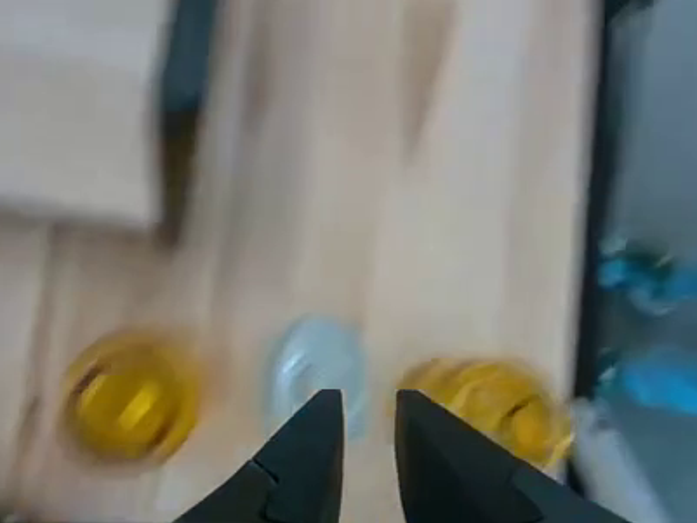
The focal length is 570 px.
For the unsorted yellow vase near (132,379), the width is 7 cm.
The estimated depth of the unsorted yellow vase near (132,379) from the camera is 30 cm.
